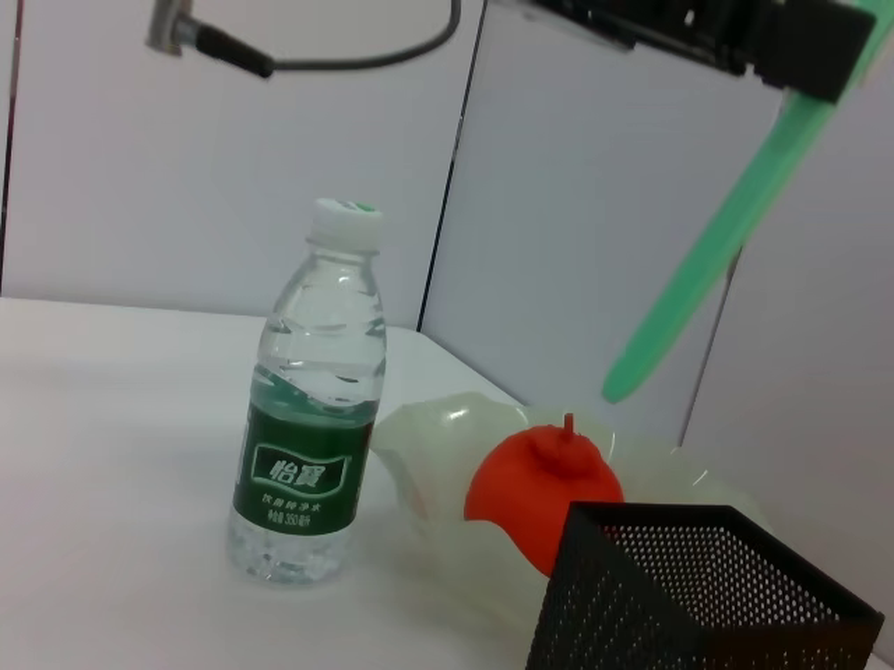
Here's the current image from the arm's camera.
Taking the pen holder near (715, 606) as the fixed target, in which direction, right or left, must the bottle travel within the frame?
right
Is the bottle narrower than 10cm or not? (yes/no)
yes
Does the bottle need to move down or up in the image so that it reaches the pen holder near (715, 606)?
down
